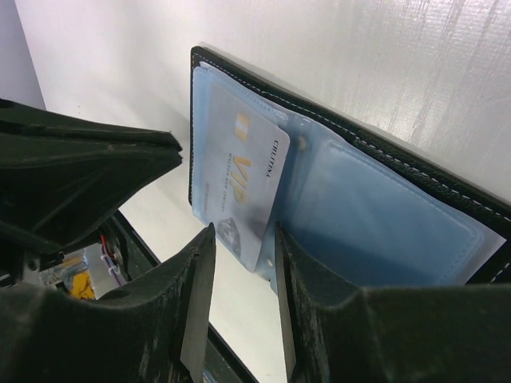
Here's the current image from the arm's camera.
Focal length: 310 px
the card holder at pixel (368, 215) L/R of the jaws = Right.
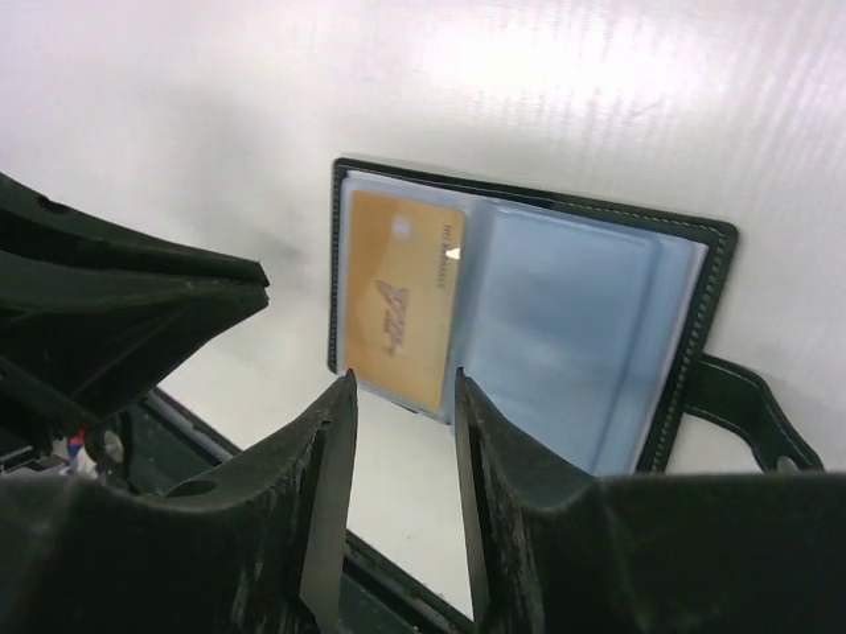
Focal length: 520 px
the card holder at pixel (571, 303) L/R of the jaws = Right.
